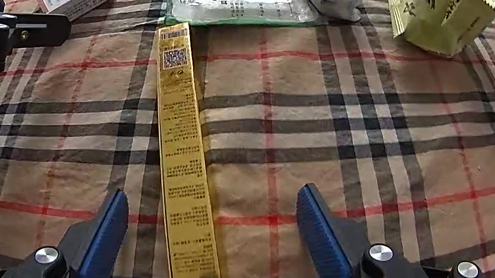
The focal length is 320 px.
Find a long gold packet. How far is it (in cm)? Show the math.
Location: (190, 162)
Edge pixels: (161, 197), (209, 189)
Size in pixels = √((209 − 161)² + (197 − 189)²) = 49 px
True size ≈ 1.8 cm
Distance = focal length × true size ÷ size in pixels = 320 × 1.8 ÷ 49 = 11.8 cm
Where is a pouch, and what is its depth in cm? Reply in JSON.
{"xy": [242, 2], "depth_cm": 17.7}
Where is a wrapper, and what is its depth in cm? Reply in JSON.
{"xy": [439, 12], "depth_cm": 15.1}
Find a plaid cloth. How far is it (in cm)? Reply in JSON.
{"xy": [371, 131], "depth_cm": 13.8}
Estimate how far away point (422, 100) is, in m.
0.14
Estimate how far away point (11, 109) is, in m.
0.16
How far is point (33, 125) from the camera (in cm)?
15.5
